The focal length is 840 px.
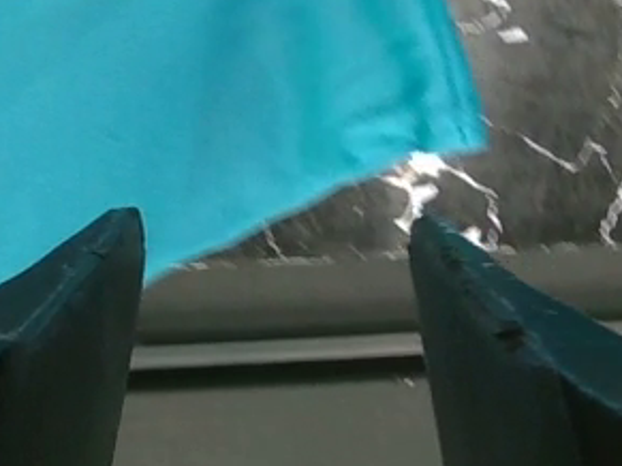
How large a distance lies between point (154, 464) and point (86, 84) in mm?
130

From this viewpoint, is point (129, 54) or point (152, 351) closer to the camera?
point (129, 54)

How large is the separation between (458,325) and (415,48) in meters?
0.10

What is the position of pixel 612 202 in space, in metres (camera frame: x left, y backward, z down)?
(-0.084, -0.234, -0.009)

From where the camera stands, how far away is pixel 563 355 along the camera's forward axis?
0.09 metres

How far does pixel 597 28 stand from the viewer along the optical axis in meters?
0.21

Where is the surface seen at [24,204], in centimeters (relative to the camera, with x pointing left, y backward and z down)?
(7.8, -22.5, -0.8)

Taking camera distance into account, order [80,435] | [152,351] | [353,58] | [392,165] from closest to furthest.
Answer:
[80,435] → [353,58] → [392,165] → [152,351]

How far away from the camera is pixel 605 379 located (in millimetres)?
82

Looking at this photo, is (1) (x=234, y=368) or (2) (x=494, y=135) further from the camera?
(1) (x=234, y=368)

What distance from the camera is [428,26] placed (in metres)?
0.20

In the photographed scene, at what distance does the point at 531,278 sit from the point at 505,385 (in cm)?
15.9

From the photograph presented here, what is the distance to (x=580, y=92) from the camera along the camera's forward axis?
0.22 meters

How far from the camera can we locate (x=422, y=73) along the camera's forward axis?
7.98 inches

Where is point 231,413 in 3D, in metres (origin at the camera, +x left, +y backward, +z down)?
(0.025, -0.267, 0.055)

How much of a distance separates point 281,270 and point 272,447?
0.214 ft

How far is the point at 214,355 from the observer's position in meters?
0.26

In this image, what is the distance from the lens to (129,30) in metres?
0.20

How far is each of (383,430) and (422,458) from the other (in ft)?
0.06

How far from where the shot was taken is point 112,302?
127 millimetres

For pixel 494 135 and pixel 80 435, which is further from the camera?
pixel 494 135

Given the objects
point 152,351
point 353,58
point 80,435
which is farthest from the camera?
point 152,351

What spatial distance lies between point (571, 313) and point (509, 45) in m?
0.12
